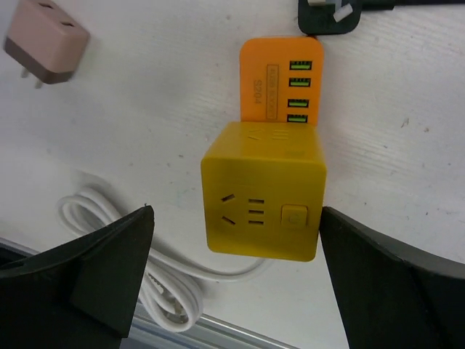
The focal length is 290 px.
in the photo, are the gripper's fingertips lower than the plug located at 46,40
yes
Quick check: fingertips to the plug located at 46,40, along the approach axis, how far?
11.5 cm
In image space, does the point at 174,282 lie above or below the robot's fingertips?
below
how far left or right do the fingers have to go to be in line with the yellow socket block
right 1.3 cm
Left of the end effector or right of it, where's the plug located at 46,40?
left
